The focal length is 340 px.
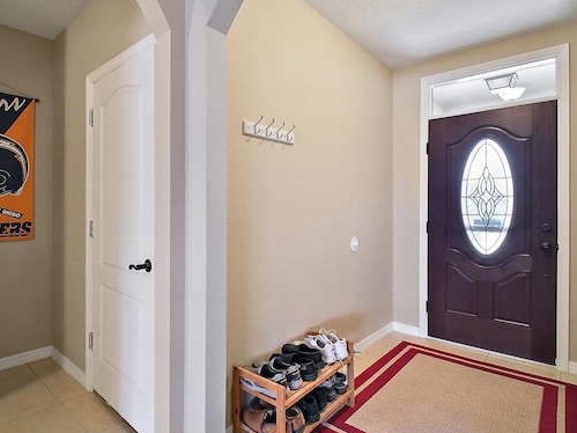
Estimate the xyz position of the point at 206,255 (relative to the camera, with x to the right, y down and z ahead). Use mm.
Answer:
(-331, 153, 1342)

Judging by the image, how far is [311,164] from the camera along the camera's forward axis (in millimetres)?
2434

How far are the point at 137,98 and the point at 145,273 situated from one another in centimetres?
95

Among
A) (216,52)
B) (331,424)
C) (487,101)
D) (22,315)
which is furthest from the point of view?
(487,101)

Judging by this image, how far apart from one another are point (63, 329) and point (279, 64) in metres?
2.48

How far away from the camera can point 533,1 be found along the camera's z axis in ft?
7.95

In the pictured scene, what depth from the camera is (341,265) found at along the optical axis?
9.13 feet

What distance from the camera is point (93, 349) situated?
2.14 m

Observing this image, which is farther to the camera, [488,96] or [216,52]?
[488,96]

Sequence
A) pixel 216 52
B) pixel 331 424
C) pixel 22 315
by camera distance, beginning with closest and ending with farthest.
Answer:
pixel 216 52 < pixel 331 424 < pixel 22 315

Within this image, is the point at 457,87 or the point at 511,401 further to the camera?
the point at 457,87

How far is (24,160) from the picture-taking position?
247 cm

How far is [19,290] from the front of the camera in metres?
2.49

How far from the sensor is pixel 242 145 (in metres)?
1.88

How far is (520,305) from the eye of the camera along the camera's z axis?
303cm

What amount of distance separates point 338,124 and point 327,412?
1.97 meters

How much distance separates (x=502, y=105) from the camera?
119 inches

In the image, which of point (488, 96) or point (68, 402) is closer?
point (68, 402)

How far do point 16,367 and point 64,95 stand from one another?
2097mm

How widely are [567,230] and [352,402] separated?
6.95 feet

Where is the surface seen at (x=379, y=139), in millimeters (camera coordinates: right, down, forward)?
(862, -742, 3348)

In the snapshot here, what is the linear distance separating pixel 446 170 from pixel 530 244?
2.88 ft

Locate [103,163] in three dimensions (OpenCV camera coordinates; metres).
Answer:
(-1.17, -0.33, 2.05)
